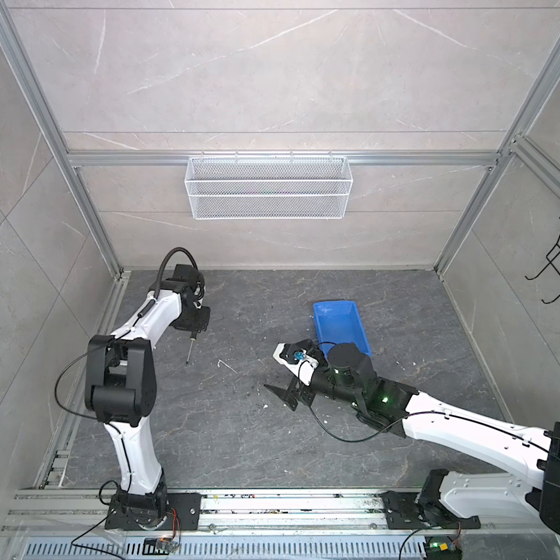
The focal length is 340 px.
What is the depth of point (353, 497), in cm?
77.9
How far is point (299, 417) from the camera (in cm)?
89.2
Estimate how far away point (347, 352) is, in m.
0.587
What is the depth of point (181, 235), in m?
1.162
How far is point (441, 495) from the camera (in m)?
0.629
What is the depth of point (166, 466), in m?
0.815
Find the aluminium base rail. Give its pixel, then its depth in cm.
(37, 512), 76.5 cm
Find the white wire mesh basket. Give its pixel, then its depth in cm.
(291, 192), 90.1 cm
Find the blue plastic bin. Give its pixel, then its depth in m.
(340, 322), 1.076 m
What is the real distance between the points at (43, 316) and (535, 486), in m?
1.033
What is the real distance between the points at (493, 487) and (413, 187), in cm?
81.0
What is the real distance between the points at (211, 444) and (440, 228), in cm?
99.0
